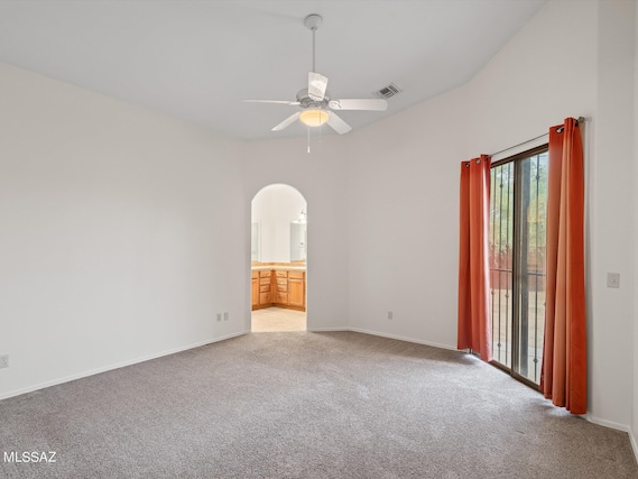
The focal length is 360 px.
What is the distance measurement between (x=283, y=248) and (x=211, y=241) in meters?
3.03

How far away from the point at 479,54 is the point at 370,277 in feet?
10.3

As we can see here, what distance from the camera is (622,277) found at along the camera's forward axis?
256 cm

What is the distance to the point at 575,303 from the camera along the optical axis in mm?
2693

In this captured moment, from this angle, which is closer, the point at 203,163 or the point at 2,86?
the point at 2,86

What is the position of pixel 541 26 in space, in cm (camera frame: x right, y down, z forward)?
(189, -181, 306)

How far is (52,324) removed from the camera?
11.8 ft

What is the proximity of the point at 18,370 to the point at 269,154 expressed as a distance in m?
4.06

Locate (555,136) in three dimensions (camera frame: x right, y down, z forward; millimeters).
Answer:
(1890, -825, 2881)

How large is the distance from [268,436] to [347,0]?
3.20 m

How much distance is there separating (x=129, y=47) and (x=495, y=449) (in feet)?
13.9

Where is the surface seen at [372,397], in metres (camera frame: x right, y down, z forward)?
(0.48, 1.42, 3.22)

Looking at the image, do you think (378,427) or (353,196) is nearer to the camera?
(378,427)

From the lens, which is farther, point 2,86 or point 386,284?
point 386,284

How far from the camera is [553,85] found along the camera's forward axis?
3.00m

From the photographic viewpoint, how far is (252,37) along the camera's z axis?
303cm

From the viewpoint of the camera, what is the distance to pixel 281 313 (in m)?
7.17

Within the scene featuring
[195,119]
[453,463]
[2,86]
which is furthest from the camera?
[195,119]

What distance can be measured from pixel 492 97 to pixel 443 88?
696mm

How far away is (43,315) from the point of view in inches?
140

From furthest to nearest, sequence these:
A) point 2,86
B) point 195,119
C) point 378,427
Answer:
point 195,119, point 2,86, point 378,427

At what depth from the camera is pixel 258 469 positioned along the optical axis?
86.8 inches

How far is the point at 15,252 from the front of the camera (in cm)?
335
